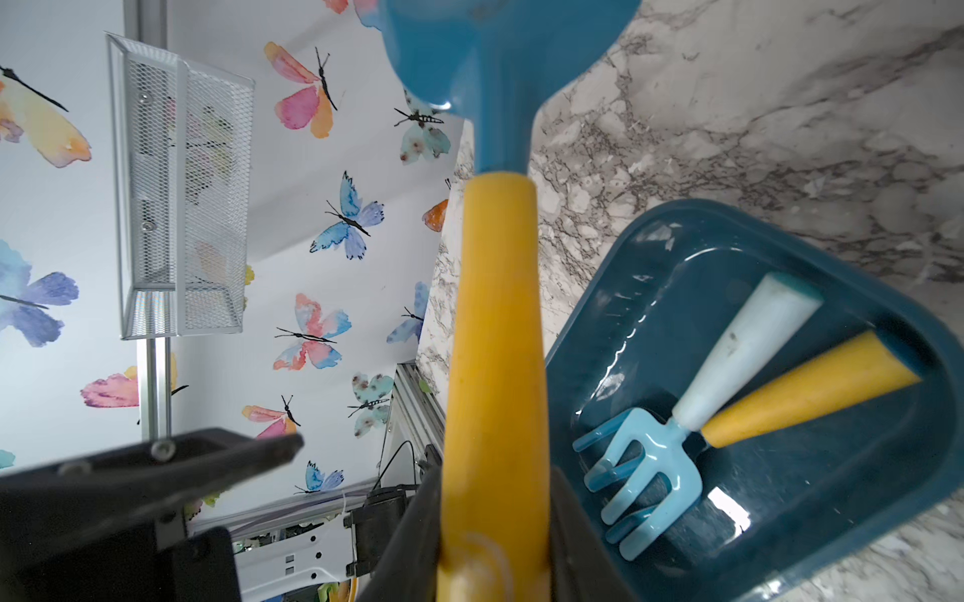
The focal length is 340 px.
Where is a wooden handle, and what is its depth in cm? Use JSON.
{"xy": [493, 559], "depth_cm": 6.6}
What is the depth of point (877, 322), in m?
0.168
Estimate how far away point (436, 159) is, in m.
0.623
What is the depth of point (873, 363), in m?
0.154
